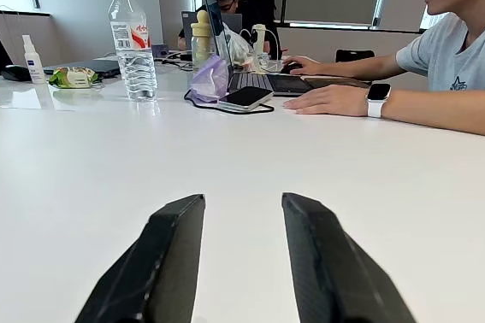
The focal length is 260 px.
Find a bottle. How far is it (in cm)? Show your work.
Position in the image: (127, 17)
Edge pixels: (115, 42), (148, 35)
Span in the image = sqrt((148 - 115)^2 + (42 - 35)^2) = 34 px
True span ≈ 6.7 cm
Depth = focal length * true span / span in the image = 260 * 6.7 / 34 = 51.2 cm
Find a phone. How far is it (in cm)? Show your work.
Position in the image: (258, 94)
Edge pixels: (221, 98), (269, 98)
Span in the image = 269 - 221 = 48 px
True span ≈ 11.5 cm
Depth = focal length * true span / span in the image = 260 * 11.5 / 48 = 62.3 cm
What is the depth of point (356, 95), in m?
0.548
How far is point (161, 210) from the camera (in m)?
0.080
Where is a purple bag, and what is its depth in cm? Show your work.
Position in the image: (210, 81)
Edge pixels: (209, 58), (209, 102)
Span in the image = 102 - 58 = 44 px
True span ≈ 9.4 cm
Depth = focal length * true span / span in the image = 260 * 9.4 / 44 = 55.5 cm
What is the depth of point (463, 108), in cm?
47.6
